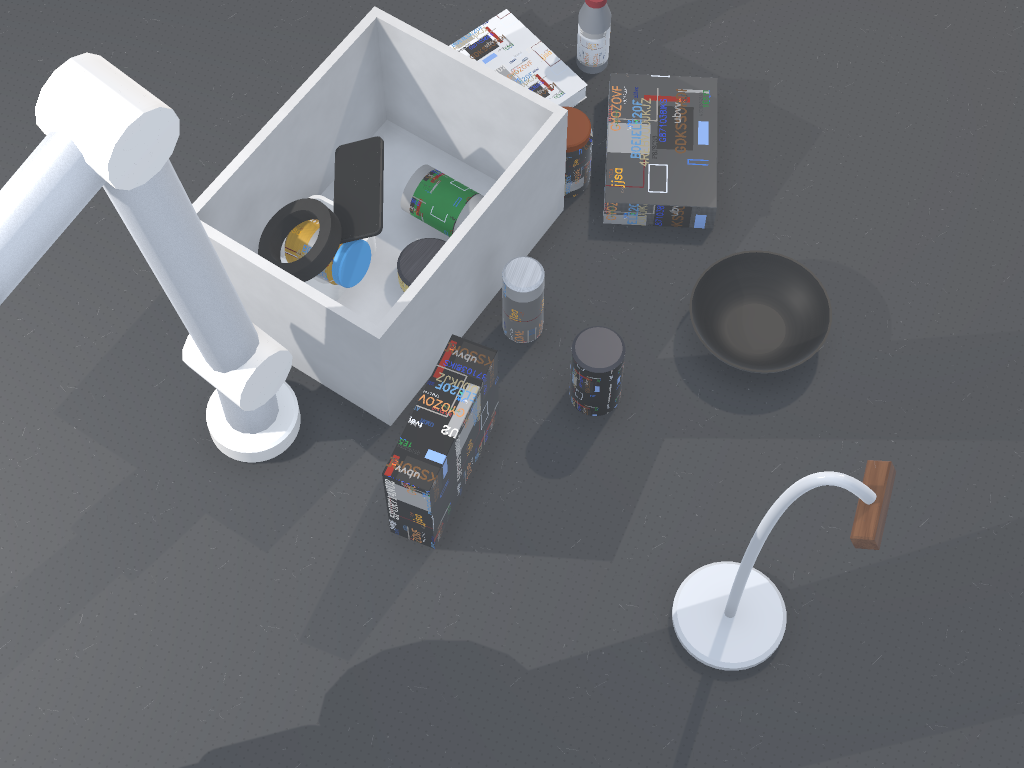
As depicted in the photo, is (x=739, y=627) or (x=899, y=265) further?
(x=899, y=265)

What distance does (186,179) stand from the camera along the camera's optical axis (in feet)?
8.050

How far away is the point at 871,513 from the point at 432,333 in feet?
2.206

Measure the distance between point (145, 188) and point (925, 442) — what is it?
1.070m

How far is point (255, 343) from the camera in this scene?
2075 millimetres

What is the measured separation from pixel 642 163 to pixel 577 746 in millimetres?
797

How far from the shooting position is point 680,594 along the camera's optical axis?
214.1 centimetres

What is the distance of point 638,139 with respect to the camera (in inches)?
95.38

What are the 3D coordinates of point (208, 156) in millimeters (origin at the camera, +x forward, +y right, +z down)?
(2472, -420, -315)

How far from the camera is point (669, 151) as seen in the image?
2413 millimetres

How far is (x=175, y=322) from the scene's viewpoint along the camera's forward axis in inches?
92.28

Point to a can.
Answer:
[596, 370]

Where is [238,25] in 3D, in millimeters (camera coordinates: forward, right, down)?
(2584, -396, -519)

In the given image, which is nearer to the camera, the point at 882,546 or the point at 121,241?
the point at 882,546

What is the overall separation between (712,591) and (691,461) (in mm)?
184

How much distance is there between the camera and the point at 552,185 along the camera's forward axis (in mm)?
2335

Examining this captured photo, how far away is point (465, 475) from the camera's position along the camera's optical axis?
221.0 cm

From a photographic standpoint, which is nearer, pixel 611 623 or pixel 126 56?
pixel 611 623
